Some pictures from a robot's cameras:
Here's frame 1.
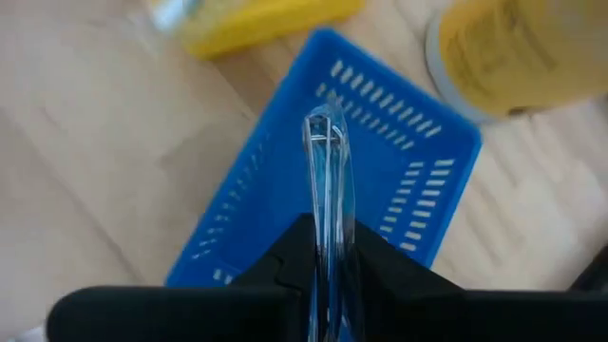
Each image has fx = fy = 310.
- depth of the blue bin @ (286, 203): 7.9 inches.
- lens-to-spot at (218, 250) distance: 7.3 inches.
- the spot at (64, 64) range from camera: 7.2 inches.
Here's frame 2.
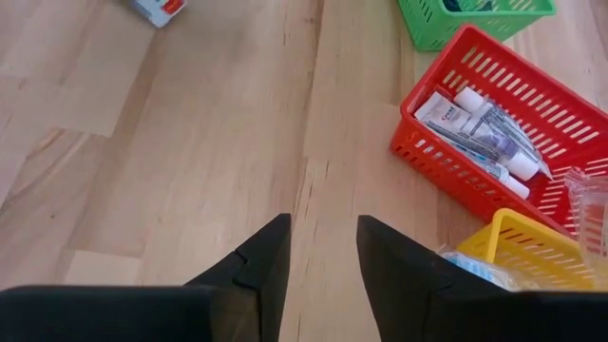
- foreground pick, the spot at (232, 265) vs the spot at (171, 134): The spot at (232, 265).
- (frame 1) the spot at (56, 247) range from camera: 6.8 inches.
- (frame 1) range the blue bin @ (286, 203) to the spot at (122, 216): 3.9 inches.
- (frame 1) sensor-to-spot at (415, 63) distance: 9.3 inches.
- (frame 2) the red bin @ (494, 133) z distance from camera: 9.4 inches.
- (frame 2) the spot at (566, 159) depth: 10.1 inches.
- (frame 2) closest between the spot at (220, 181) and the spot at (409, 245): The spot at (409, 245).
